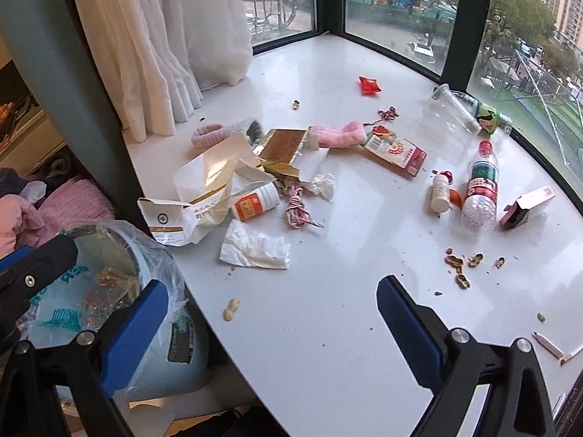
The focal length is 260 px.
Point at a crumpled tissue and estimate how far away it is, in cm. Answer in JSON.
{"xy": [255, 249], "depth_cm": 34.8}
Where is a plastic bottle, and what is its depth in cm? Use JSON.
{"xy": [480, 189], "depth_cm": 31.5}
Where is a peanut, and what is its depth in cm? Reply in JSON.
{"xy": [231, 309], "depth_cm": 31.7}
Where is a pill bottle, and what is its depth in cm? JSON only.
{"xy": [255, 202], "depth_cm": 36.8}
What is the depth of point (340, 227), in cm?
37.2
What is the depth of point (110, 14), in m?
0.315
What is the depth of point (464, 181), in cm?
39.3
